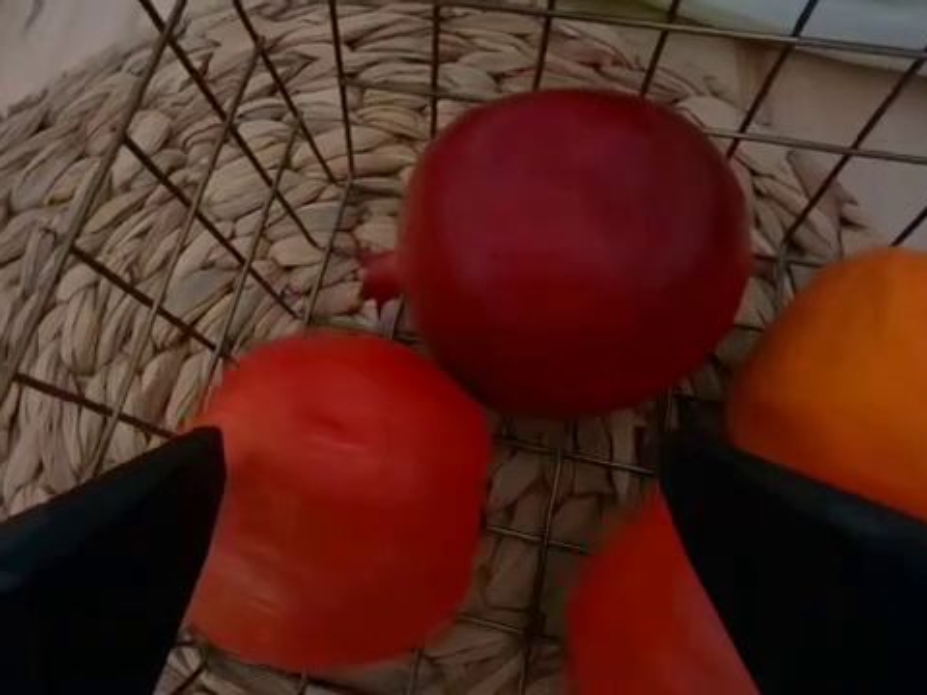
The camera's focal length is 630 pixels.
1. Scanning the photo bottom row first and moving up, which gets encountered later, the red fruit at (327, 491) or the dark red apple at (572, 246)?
the dark red apple
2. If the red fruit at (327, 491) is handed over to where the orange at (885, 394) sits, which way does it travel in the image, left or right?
right
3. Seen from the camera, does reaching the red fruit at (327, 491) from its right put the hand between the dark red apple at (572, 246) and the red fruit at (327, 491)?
yes
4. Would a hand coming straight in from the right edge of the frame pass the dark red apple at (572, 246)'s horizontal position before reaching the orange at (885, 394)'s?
no
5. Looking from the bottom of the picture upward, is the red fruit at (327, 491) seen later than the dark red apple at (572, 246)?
no
